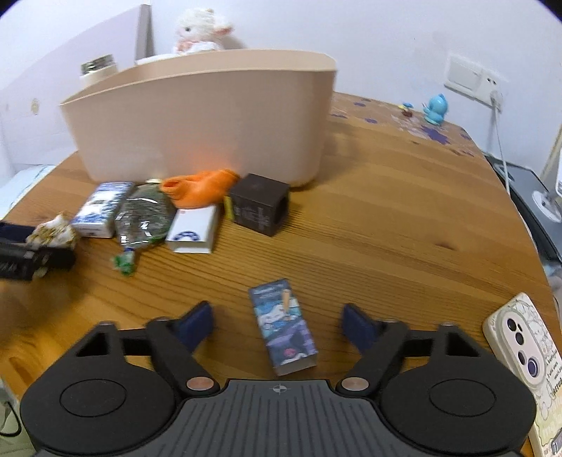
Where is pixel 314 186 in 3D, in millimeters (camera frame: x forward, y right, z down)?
(248, 31, -57)

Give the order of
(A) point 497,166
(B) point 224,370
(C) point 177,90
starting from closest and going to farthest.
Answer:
(B) point 224,370, (C) point 177,90, (A) point 497,166

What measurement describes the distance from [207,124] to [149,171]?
82 mm

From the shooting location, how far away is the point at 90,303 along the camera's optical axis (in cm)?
15.2

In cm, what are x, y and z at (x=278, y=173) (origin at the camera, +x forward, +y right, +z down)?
(21.9, -0.2, -6.2)

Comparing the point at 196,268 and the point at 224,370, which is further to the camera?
the point at 196,268

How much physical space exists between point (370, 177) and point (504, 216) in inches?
7.44

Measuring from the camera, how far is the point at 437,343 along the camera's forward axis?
0.233 ft

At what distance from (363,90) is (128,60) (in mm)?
616

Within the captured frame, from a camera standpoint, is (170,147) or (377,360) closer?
(377,360)

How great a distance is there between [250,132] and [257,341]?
149mm

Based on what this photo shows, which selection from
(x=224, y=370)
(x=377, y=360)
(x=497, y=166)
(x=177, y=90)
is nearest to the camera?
(x=377, y=360)

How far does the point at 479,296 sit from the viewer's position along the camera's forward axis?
164 millimetres

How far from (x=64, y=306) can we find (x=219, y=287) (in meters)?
0.13

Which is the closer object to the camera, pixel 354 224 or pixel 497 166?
pixel 354 224

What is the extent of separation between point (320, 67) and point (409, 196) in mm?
192

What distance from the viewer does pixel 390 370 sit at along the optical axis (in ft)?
0.22

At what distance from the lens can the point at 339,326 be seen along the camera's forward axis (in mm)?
152

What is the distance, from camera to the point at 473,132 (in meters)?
0.46

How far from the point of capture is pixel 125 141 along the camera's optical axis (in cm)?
19.4

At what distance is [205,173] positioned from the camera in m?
0.20

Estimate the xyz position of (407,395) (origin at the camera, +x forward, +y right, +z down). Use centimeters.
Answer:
(4.9, 3.0, 3.5)

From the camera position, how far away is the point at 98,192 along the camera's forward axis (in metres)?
0.21
